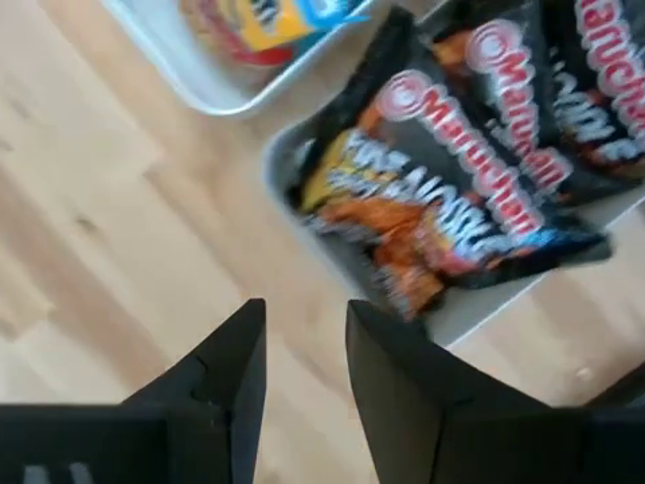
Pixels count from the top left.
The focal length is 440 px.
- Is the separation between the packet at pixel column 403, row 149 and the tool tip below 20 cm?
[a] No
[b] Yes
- [b]
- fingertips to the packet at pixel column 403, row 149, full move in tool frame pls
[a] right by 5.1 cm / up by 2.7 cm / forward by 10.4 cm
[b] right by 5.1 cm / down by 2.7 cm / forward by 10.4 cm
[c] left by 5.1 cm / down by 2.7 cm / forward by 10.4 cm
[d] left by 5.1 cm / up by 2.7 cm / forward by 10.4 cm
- [a]
